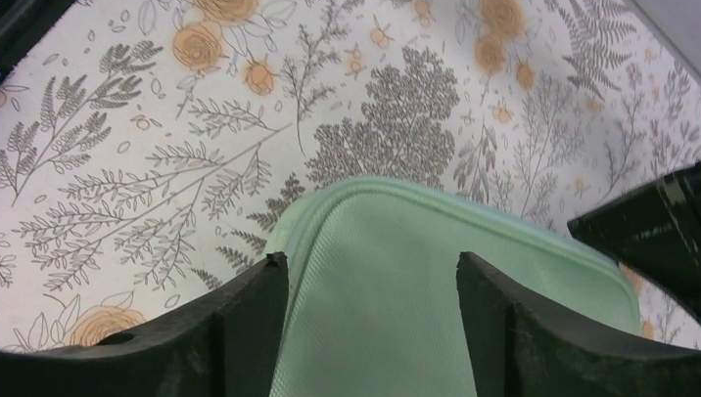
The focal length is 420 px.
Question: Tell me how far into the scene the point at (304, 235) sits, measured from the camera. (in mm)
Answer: 172 millimeters

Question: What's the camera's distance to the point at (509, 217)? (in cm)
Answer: 21.9 centimeters

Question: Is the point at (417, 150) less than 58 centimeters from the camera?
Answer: yes

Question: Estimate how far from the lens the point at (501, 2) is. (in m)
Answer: 0.352 meters

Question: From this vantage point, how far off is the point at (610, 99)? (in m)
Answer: 0.389 meters

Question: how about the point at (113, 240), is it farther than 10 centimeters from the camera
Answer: yes

